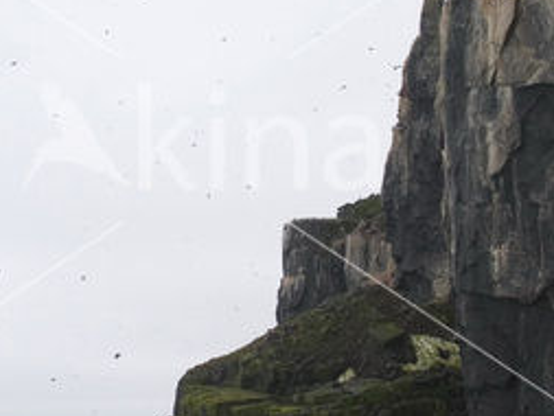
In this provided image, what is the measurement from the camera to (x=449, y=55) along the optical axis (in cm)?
5883

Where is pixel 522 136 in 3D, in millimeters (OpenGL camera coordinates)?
(8124, 2369, -54976)

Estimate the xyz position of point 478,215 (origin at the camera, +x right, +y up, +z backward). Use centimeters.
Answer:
(692, -25, -5710)

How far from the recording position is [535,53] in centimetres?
5435

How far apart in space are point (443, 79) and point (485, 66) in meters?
3.95

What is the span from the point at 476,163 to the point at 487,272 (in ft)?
12.5

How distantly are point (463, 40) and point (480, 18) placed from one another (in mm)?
1730

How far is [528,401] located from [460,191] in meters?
7.82

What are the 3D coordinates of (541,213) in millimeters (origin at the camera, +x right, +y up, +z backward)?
(8679, -167, -54510)

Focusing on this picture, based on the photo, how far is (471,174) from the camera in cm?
5753

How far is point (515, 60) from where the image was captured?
54.9m

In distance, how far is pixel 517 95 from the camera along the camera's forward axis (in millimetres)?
54945

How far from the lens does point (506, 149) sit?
55444mm

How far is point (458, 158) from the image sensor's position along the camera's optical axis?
5862cm

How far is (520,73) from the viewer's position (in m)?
54.8

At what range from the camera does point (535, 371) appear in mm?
54936
